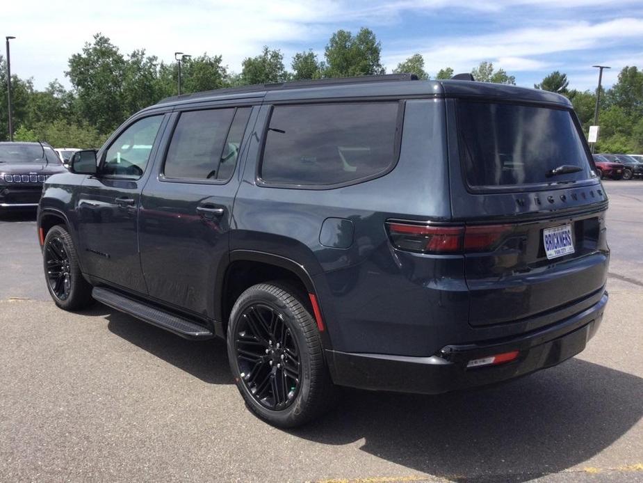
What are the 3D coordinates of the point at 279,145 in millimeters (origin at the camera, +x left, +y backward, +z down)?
(244, -3410, -549)

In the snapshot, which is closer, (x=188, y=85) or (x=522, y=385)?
(x=522, y=385)

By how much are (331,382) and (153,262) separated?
167cm

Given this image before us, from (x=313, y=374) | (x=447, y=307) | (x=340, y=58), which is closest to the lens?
(x=447, y=307)

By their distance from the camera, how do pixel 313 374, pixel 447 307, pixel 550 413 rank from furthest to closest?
pixel 550 413 → pixel 313 374 → pixel 447 307

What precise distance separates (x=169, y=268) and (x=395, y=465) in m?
1.94

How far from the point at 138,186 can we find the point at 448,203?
2512 millimetres

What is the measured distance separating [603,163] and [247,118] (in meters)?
38.2

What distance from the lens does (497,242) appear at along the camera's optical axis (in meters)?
2.70

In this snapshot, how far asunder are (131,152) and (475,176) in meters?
2.87

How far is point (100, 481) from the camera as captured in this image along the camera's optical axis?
9.18 ft

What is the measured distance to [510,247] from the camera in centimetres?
275

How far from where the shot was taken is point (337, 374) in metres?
2.97

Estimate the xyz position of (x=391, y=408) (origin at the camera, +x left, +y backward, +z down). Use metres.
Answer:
(-0.43, -3.69, 1.03)

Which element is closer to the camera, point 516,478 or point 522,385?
point 516,478

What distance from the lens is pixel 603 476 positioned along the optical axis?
2.90m

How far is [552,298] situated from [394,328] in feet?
2.81

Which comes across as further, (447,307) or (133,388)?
(133,388)

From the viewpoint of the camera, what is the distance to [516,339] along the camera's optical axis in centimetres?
278

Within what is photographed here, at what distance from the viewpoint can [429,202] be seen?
2625 mm

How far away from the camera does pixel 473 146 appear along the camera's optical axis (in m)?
2.78

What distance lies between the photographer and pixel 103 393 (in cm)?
378

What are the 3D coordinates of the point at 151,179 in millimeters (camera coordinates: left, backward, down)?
(1200, -4184, -434)
